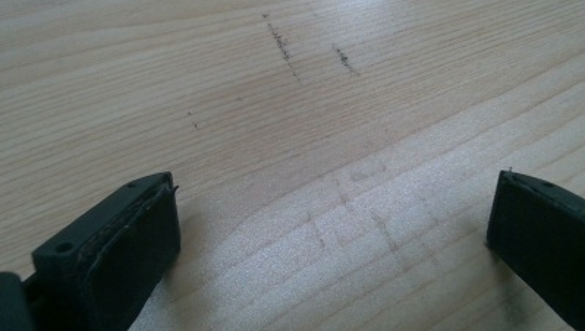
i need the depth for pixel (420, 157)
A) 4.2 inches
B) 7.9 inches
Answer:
A)
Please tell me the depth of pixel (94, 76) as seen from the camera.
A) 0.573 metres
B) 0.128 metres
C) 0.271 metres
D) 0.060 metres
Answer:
B)
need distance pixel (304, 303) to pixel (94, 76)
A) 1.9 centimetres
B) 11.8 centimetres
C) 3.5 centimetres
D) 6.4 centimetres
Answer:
B)
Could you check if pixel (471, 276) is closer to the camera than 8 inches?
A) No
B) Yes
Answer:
B)
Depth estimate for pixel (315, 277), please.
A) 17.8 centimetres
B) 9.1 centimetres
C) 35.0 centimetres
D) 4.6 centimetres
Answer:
B)
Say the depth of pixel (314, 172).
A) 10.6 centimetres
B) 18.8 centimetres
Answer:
A)
